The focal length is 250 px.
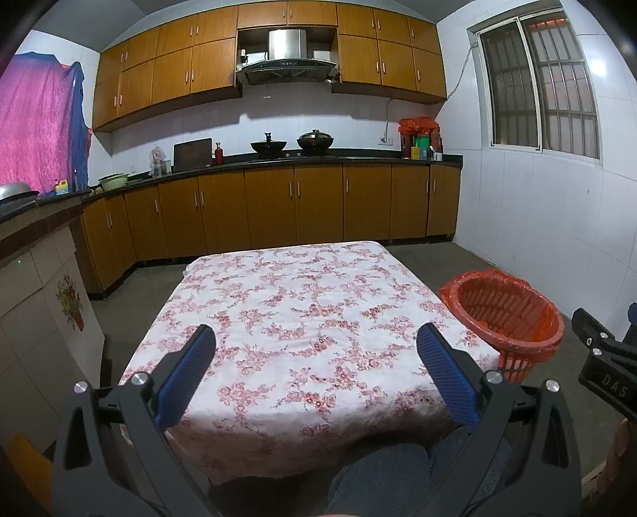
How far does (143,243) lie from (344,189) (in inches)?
70.00

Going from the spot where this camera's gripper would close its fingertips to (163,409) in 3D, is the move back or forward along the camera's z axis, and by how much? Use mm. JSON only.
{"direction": "back", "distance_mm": 72}

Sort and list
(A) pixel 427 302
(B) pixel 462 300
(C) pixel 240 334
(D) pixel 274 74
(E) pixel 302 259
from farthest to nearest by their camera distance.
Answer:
(D) pixel 274 74 → (E) pixel 302 259 → (B) pixel 462 300 → (A) pixel 427 302 → (C) pixel 240 334

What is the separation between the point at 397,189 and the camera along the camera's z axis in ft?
6.262

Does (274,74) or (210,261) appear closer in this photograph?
(210,261)

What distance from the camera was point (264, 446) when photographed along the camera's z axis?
22.2 centimetres

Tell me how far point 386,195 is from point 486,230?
36.55 inches

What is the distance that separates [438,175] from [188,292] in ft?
6.978

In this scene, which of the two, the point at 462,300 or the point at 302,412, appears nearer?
the point at 302,412

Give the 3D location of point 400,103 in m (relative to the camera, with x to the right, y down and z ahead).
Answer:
(0.886, -1.667, 2.107)

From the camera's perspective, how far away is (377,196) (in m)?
1.911

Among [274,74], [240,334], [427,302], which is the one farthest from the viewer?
[274,74]

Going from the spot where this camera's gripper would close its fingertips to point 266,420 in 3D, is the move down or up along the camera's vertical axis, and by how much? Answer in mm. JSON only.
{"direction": "down", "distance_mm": 143}

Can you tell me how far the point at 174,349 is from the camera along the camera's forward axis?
31.3 centimetres

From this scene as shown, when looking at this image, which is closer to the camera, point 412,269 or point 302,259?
point 302,259

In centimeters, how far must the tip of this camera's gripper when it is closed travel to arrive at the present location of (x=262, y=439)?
20.2

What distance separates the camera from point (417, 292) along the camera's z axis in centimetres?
45.7

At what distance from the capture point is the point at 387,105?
210.6cm

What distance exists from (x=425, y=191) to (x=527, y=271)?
1113 millimetres

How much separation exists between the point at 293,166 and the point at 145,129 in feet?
5.750

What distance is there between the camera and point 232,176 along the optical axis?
1.684m

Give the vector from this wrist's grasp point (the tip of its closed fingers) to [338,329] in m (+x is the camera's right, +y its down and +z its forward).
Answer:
(0.033, 0.073, 0.237)

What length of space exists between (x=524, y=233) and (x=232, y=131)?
2632mm

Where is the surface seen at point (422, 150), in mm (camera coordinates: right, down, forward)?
(1018, -1069, 2051)

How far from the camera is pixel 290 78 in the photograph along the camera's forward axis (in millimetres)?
1795

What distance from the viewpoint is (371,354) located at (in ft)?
1.020

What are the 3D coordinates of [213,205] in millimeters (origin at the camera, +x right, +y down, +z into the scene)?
(-799, -419, 1741)
